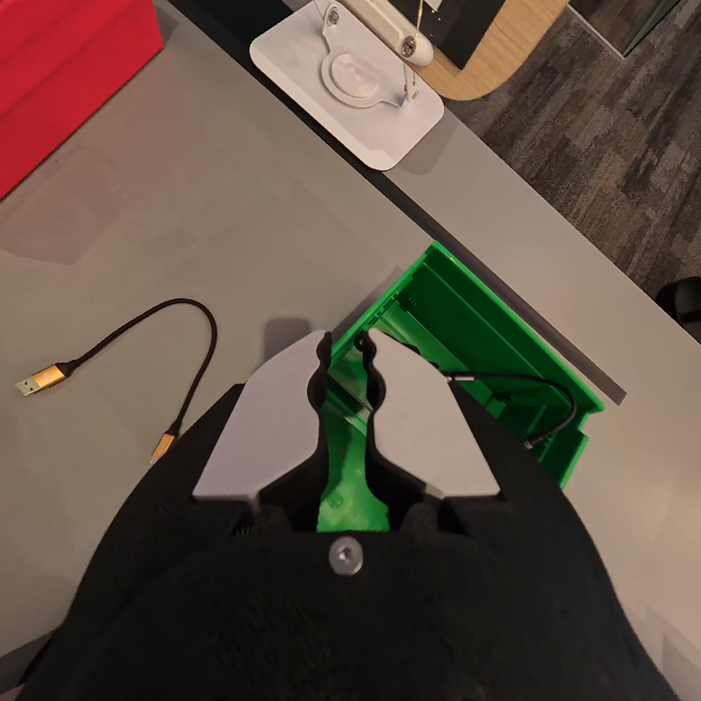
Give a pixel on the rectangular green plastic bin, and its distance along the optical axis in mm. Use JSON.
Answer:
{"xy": [493, 341], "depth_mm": 288}

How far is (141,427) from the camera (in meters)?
0.270

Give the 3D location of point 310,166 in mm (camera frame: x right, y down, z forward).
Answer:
(-48, -220, 352)

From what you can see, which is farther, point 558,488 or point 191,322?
point 191,322

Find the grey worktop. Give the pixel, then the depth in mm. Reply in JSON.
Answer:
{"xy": [227, 227], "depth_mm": 318}

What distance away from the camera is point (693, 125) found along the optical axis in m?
1.757

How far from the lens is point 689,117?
1.765 meters

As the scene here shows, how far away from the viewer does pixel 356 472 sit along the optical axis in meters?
0.302

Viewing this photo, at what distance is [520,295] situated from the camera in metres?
0.387

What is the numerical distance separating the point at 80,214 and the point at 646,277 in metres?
2.087

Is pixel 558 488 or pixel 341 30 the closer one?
pixel 558 488

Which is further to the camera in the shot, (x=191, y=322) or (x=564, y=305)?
(x=564, y=305)

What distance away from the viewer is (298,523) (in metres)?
0.279

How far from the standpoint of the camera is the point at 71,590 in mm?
240

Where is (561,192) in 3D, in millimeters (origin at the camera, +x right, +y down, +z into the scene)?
(1023, -766, 1428)

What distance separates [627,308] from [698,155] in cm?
233.6

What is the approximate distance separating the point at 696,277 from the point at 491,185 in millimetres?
1764

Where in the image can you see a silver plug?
[462,378]

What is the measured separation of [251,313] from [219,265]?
0.060 m

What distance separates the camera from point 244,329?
11.98 inches
